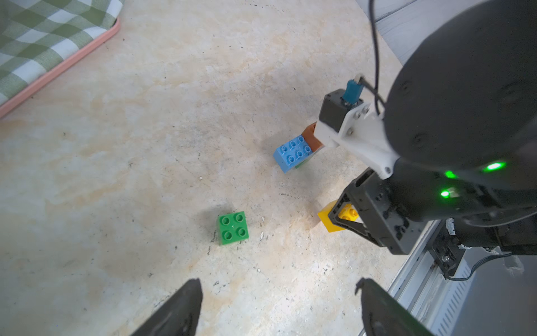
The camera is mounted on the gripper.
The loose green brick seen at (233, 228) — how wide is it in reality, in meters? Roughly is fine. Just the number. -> 0.03
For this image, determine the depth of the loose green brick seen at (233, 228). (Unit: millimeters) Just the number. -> 219
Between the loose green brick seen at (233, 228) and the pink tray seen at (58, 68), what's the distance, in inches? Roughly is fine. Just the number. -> 11
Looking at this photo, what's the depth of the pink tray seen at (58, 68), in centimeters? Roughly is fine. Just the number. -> 23
